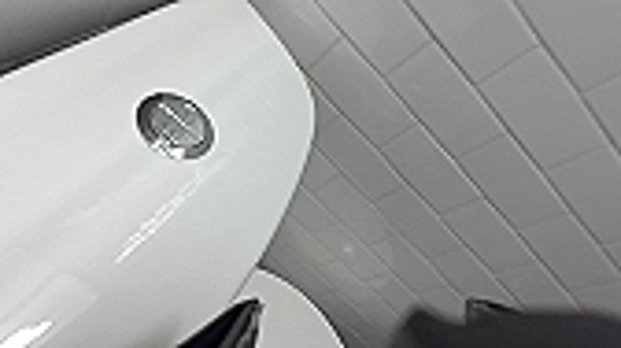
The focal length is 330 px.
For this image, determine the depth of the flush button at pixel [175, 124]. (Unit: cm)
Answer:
The flush button at pixel [175, 124] sits about 25.3 cm away.
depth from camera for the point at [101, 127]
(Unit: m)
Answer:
Estimated at 0.217 m.
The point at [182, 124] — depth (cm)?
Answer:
I'd say 25.7 cm.
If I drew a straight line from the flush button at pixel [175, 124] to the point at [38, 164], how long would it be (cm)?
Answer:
I get 9.2 cm.
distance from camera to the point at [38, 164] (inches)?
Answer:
Its depth is about 7.3 in.
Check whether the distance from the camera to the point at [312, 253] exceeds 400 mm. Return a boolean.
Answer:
true
